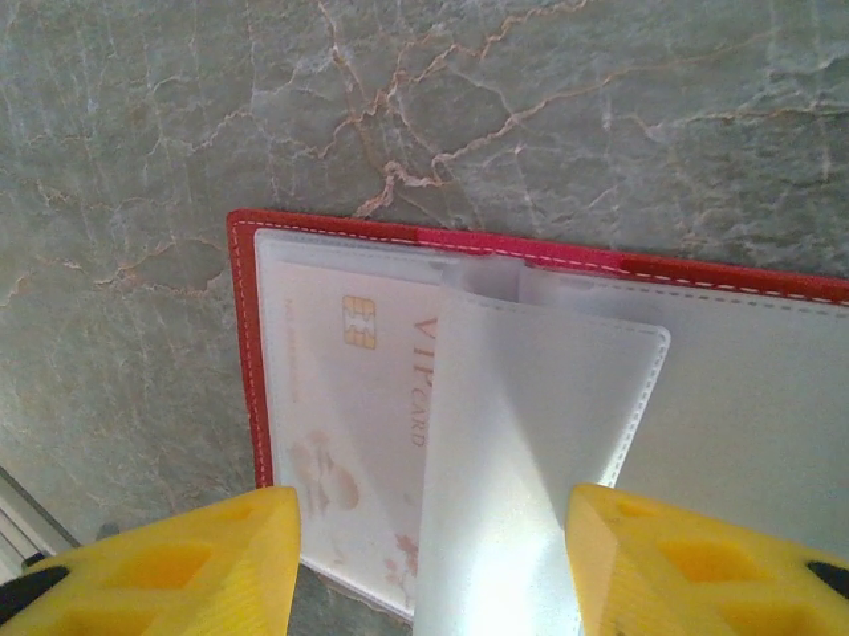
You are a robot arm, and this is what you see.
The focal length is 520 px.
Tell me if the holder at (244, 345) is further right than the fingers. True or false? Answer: false
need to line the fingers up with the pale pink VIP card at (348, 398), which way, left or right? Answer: left
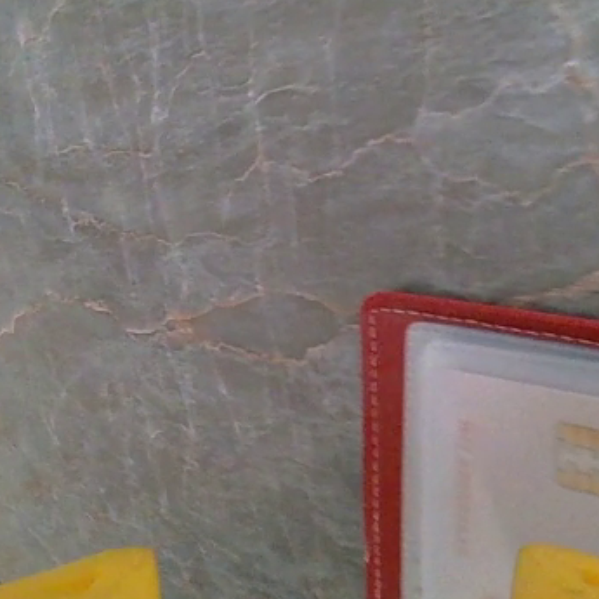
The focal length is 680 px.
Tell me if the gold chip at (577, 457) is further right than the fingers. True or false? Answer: true
